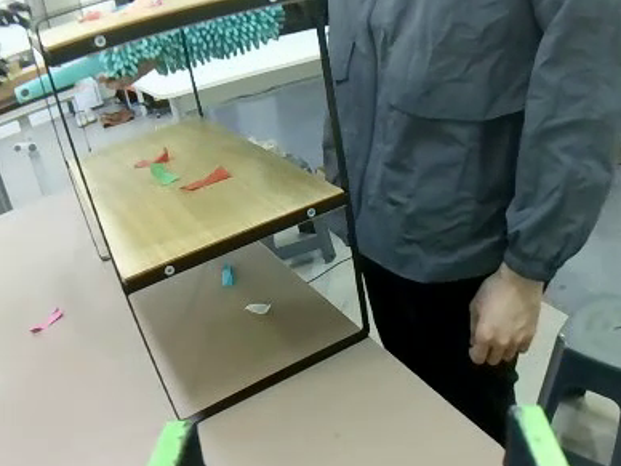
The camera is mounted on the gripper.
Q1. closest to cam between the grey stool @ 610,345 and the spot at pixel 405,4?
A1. The spot at pixel 405,4.

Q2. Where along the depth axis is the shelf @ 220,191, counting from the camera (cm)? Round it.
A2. 54 cm.

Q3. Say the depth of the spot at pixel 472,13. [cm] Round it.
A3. 53 cm.

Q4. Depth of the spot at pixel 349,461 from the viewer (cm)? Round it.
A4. 44 cm.

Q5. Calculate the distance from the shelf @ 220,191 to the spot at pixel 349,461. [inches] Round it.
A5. 11 in.

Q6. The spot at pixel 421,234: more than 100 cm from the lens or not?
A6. No.

